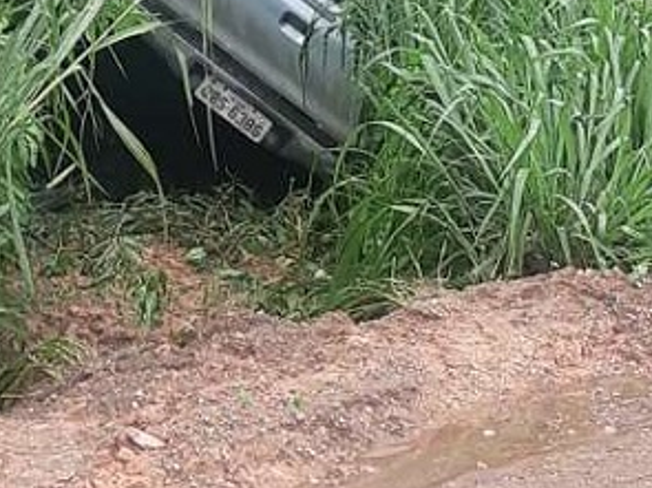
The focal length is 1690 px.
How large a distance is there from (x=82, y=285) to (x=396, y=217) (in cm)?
120

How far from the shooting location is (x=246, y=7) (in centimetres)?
659

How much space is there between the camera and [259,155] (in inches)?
272

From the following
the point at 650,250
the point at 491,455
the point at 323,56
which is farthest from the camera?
the point at 323,56

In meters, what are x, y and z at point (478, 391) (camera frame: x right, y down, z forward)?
(0.42, 0.41, 4.61)

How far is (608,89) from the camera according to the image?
5649 millimetres

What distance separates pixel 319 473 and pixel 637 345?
120 centimetres

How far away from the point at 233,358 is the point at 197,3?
2198mm

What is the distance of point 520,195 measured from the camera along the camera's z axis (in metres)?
5.34

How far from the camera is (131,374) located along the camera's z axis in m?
4.76

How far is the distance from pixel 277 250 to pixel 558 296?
1760mm

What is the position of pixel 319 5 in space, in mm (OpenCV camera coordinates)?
(-25, -920, 6518)

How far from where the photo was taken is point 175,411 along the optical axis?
4344 mm

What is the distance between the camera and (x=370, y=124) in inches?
235

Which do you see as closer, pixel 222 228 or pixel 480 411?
pixel 480 411

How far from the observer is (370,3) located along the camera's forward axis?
247 inches

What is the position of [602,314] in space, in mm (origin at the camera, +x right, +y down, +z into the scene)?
(825, 212, 5008)

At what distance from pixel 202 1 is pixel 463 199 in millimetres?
1507

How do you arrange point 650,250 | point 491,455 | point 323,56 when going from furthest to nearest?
point 323,56, point 650,250, point 491,455

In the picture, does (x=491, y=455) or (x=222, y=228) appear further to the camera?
(x=222, y=228)

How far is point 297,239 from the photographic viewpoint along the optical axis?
6.52m

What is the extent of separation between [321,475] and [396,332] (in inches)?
30.7
